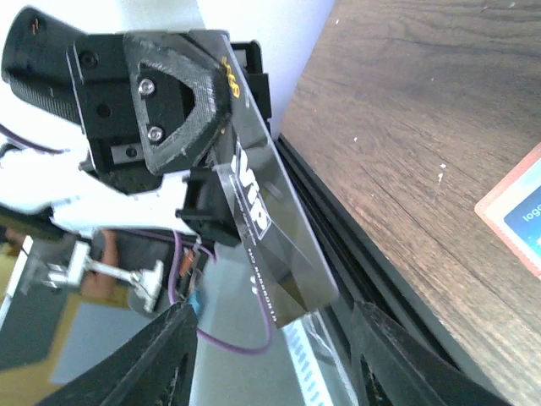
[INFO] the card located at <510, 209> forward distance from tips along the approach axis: 0.11 m
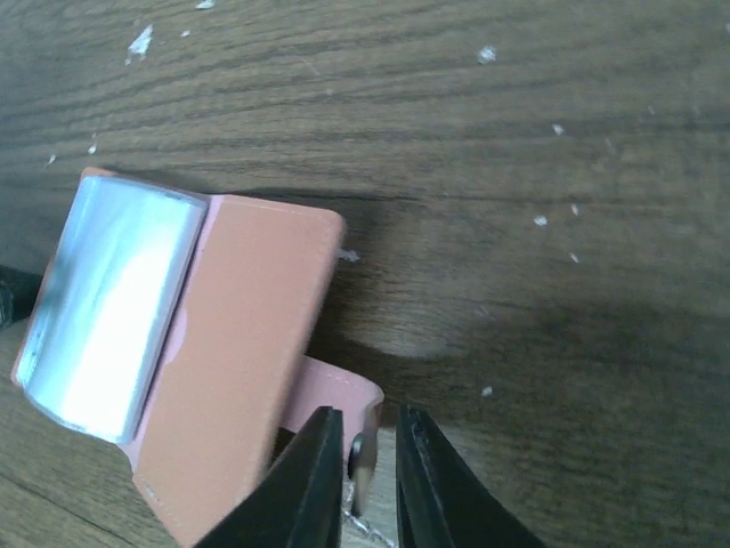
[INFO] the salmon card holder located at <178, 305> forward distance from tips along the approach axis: 0.06 m
